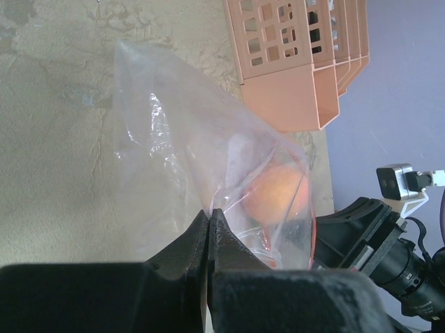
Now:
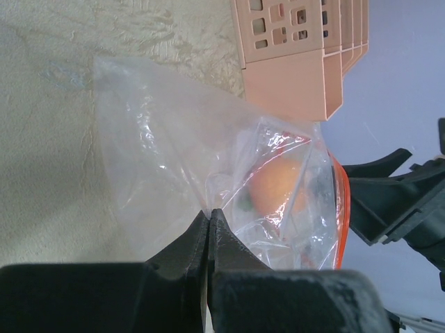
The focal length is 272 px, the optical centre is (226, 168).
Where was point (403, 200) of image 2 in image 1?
moved
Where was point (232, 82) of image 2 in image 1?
[231, 97]
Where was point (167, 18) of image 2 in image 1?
[167, 43]
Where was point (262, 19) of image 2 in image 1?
[257, 38]
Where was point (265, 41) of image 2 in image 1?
[260, 58]
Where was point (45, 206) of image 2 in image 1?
[59, 207]
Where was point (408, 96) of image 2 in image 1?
[412, 104]
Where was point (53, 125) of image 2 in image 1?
[67, 138]
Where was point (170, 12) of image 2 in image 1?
[169, 38]
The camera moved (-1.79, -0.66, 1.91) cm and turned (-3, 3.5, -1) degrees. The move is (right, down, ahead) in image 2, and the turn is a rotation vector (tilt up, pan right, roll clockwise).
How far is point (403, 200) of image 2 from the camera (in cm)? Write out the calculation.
Same point in image 1: it moved, so can't triangulate
Depth ≈ 24.7 cm
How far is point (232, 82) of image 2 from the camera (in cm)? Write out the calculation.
Same point in image 1: (231, 97)
Lens distortion: small
Corrected for the turn = (231, 97) rotated by (3, -3.5, 1) degrees = (216, 81)
Shift in x = 216 - 232 = -16 px
Pixels from centre = 216 - 226 = -10 px
Depth = (focal length × move right - pixels from centre × move ahead) / shift = (272 × (-1.79) - (-10) × 1.91) / (-16) = (-486.88 - (-19.1)) / (-16) = -467.78 / (-16) = 29.2 cm
